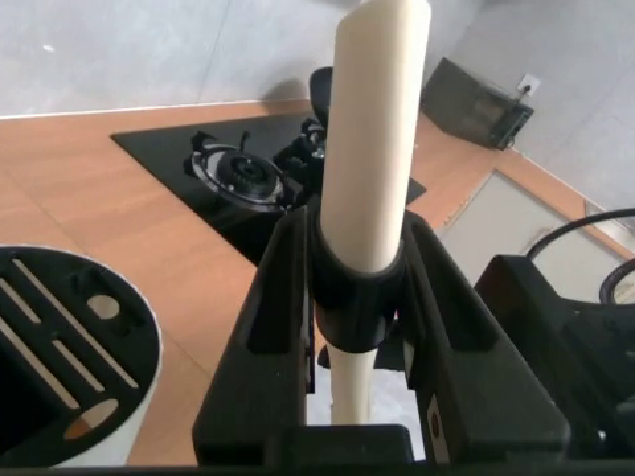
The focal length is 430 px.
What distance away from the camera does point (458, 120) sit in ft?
5.604

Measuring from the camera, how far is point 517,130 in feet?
5.743

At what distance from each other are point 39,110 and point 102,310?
0.613m

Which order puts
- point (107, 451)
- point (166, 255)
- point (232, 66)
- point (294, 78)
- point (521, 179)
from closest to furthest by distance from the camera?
1. point (107, 451)
2. point (166, 255)
3. point (232, 66)
4. point (294, 78)
5. point (521, 179)

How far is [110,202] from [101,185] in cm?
4.0

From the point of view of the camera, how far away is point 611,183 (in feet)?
5.376

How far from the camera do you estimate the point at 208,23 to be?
0.878 m

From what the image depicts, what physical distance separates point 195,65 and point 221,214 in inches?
15.63

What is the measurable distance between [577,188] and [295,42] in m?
1.273

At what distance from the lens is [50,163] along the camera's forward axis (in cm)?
62.4

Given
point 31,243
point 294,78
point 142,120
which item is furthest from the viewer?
point 294,78

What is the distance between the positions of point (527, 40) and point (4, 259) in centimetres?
191.0

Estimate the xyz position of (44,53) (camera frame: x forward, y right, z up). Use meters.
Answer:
(0.661, -0.417, 0.282)

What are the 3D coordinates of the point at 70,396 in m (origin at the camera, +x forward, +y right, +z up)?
(0.211, -0.122, -0.078)

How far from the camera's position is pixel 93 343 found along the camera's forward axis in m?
0.237

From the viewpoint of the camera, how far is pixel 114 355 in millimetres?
237

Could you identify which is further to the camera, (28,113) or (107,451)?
(28,113)

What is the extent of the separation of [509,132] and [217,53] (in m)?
1.267

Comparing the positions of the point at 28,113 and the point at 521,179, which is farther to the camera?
the point at 521,179

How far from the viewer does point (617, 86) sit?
5.088 ft

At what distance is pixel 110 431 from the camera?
0.676 ft

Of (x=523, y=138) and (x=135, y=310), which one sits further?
(x=523, y=138)

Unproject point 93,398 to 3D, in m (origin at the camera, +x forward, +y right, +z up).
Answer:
(0.215, -0.112, -0.081)
